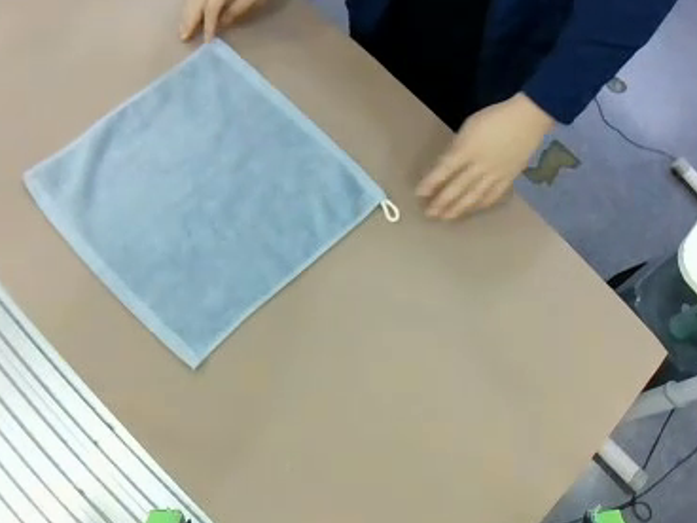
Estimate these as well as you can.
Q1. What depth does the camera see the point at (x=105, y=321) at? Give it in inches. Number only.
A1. 30.8

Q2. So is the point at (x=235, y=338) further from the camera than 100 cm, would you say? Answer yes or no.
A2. No

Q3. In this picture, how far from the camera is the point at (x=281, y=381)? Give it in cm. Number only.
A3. 79.6

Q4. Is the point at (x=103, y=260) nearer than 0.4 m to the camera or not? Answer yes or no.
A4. No

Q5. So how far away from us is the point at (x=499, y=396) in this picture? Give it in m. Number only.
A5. 0.837

